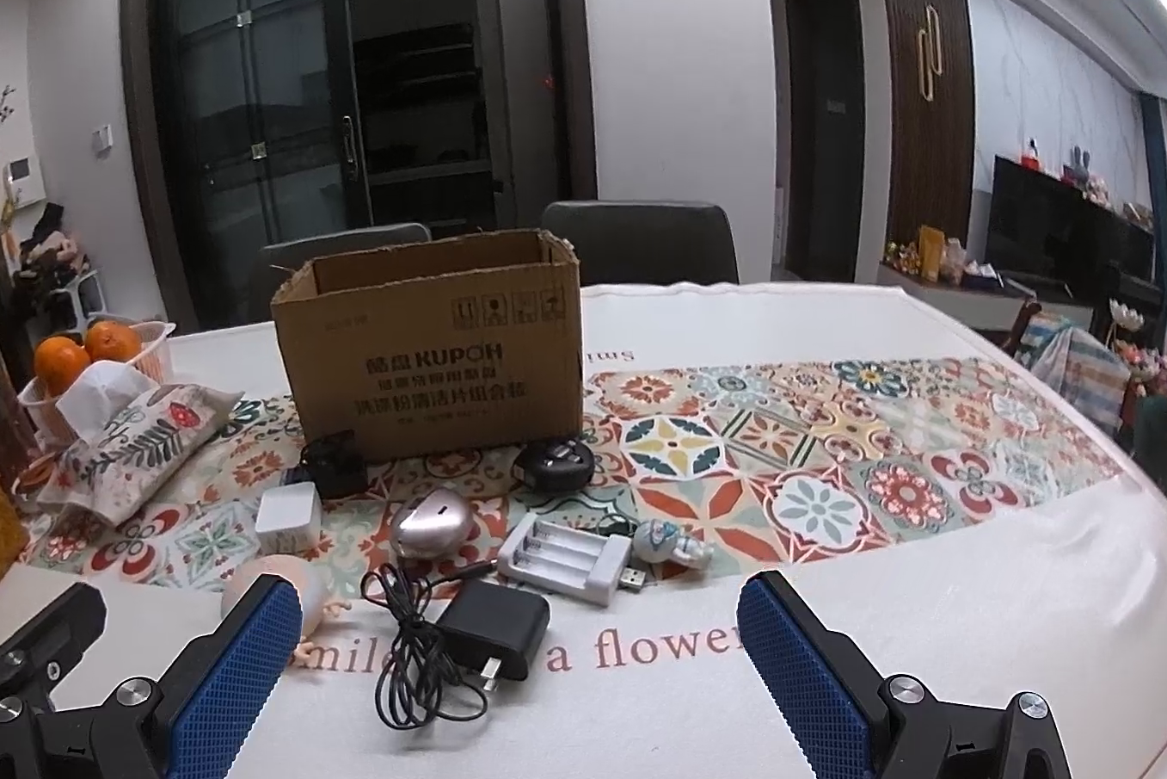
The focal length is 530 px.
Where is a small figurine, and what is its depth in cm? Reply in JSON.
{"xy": [669, 543], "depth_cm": 29.9}
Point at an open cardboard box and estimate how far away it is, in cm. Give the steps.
Position in the image: (433, 365)
Opposite edges: (284, 367), (582, 328)
Span in the image = sqrt((582 - 284)**2 + (367 - 328)**2) = 301 px
Actual span ~ 22.6 cm
Distance = focal length * actual span / span in the image = 530 * 22.6 / 301 = 39.8 cm
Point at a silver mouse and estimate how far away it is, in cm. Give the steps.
Position in the image: (430, 522)
Opposite edges: (397, 553), (470, 504)
Span in the image = sqrt((470 - 397)**2 + (553 - 504)**2) = 88 px
Actual span ~ 5.7 cm
Distance = focal length * actual span / span in the image = 530 * 5.7 / 88 = 34.3 cm
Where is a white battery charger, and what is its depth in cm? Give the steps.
Position in the image: (563, 559)
Opposite edges: (504, 541), (623, 573)
Span in the image = sqrt((623 - 504)**2 + (573 - 541)**2) = 123 px
Actual span ~ 7.5 cm
Distance = focal length * actual span / span in the image = 530 * 7.5 / 123 = 32.3 cm
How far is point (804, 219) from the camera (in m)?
3.064
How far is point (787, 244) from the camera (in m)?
3.265
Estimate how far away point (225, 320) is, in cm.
176.3
